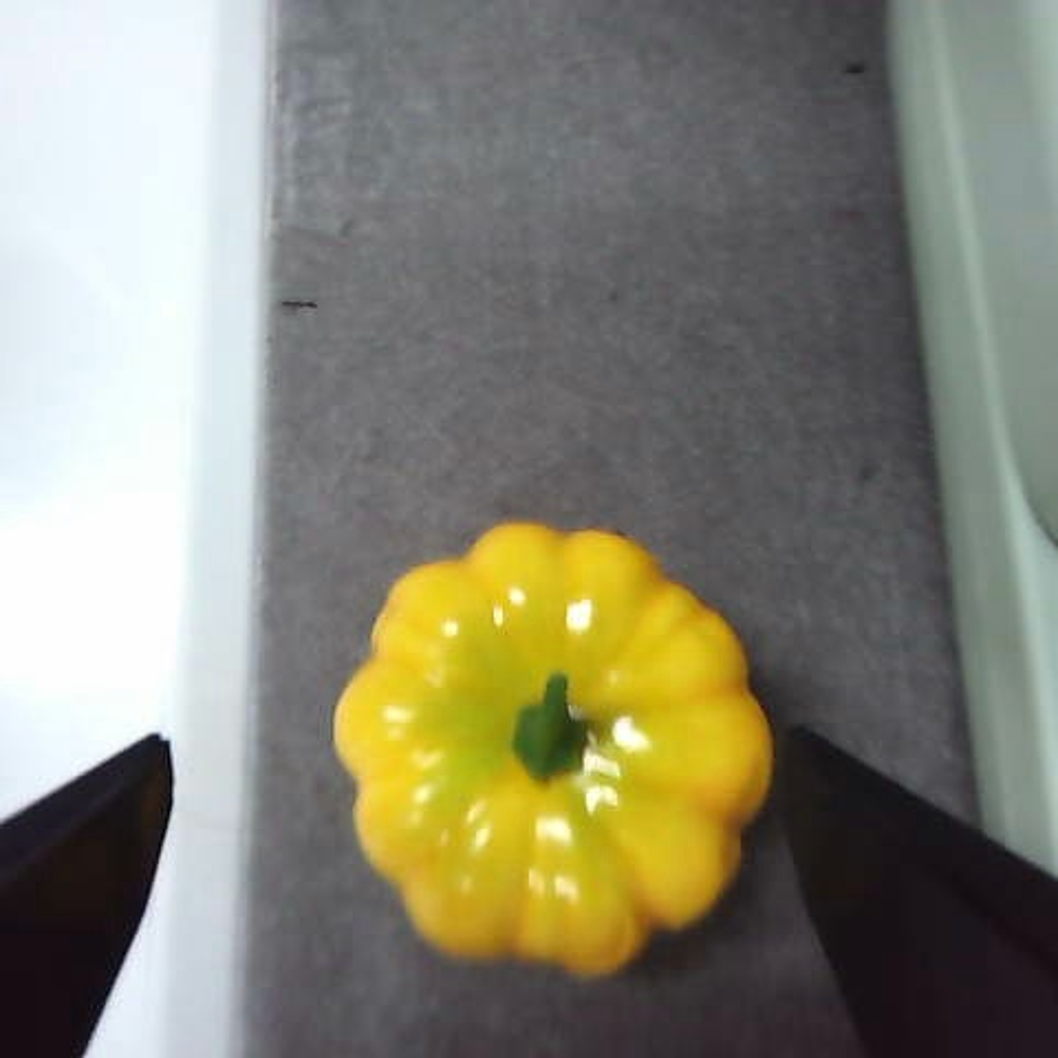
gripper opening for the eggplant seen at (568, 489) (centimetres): no eggplant visible
